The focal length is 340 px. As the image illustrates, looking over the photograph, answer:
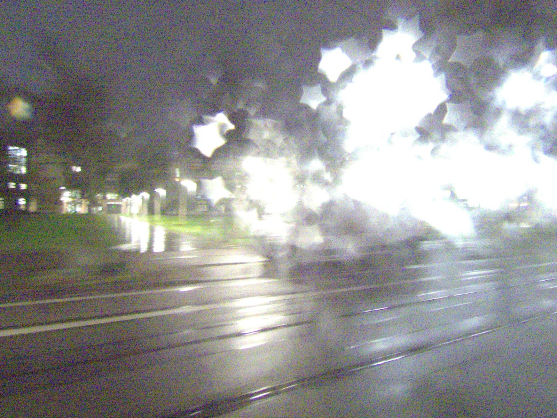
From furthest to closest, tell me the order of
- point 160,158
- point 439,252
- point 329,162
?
point 329,162
point 160,158
point 439,252

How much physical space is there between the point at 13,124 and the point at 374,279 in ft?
68.8

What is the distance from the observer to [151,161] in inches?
1499

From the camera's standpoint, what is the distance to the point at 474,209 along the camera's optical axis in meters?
27.1

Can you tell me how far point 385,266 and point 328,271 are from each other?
178cm

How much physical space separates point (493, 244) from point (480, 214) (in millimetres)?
11764

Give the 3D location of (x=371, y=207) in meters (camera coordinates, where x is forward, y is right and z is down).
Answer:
(10.98, 2.98, -0.03)

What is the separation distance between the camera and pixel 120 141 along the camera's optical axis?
7.88 metres

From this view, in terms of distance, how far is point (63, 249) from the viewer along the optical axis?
11173mm

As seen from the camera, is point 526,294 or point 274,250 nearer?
point 526,294

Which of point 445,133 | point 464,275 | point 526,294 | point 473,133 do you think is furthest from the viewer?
point 473,133

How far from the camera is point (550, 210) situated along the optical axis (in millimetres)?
41422

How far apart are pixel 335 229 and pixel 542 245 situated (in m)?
12.9

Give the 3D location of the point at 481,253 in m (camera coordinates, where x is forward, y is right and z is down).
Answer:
(13.44, 7.96, 1.69)

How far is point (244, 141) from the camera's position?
17.5 metres

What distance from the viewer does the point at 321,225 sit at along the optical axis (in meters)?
10.0

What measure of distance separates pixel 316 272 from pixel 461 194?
23.7 metres

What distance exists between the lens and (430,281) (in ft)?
24.4

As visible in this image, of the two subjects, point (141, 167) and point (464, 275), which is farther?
point (141, 167)

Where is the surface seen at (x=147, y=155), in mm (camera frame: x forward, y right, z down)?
(37316, -14248, -5583)

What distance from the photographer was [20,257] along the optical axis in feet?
32.6

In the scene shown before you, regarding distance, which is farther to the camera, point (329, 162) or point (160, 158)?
point (329, 162)

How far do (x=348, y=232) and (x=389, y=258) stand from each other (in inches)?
84.3
